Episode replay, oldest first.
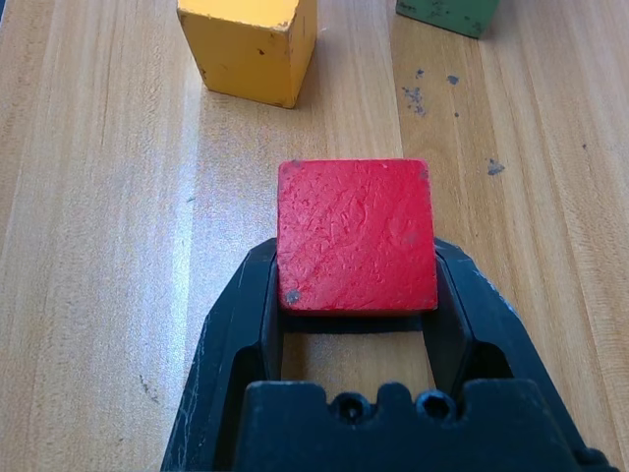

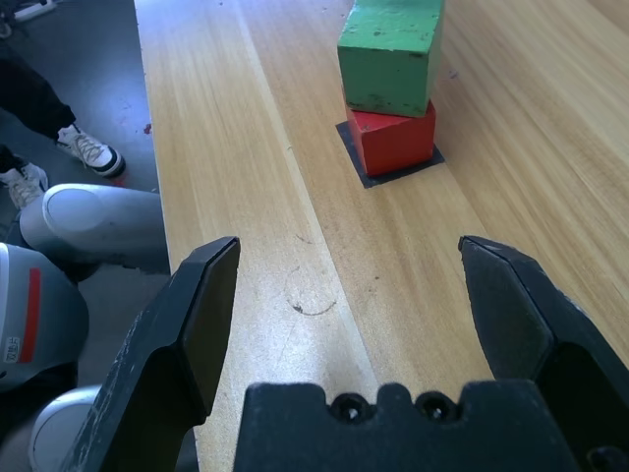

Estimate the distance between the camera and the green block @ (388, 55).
~16.8 cm
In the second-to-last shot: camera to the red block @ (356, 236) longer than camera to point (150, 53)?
no
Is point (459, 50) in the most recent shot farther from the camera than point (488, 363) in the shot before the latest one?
yes
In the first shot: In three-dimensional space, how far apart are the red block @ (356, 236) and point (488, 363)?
~4.3 cm
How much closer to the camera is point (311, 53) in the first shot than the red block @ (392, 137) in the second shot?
4.0 cm
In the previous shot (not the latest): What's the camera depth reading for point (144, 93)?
~16.3 cm
